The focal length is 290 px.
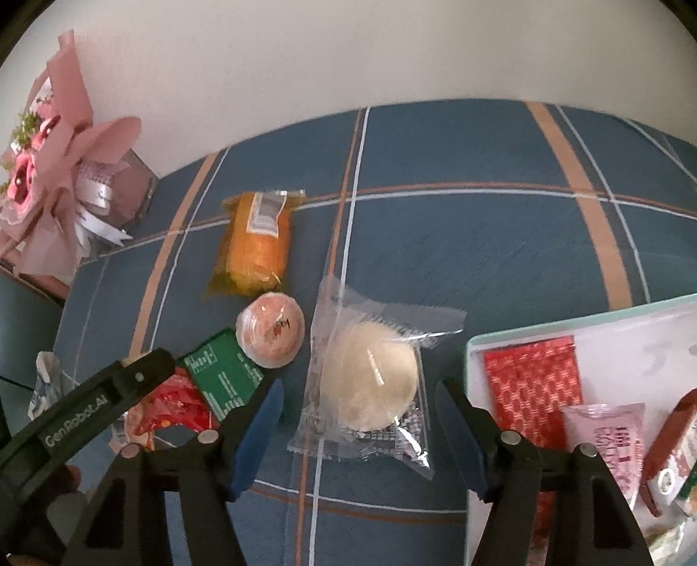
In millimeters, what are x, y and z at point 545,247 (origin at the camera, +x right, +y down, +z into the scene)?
(145, -29, 175)

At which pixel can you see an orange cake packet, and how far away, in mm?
(258,241), 197 mm

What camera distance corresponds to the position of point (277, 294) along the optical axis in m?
0.185

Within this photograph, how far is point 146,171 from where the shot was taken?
399 millimetres

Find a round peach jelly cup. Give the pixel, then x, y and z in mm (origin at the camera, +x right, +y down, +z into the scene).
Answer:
(272, 335), at (-50, 34, 182)

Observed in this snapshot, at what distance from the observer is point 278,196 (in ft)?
0.734

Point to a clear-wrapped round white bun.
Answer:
(370, 381)

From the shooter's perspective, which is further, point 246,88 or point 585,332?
point 246,88

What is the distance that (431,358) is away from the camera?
16.9 centimetres

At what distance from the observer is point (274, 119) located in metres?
0.341

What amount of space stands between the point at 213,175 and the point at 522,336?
15.92 inches

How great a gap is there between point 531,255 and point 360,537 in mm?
225

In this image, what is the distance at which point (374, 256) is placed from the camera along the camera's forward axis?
0.213 meters

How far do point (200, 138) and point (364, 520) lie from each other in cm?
50.0

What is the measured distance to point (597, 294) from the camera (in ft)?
0.480

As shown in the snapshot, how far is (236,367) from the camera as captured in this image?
179mm

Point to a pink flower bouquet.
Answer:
[49,171]

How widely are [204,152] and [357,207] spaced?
0.320 metres

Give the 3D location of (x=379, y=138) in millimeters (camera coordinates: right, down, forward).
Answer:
(32, -156, 278)

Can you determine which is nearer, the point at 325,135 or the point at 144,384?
the point at 144,384

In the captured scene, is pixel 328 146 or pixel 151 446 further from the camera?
pixel 328 146
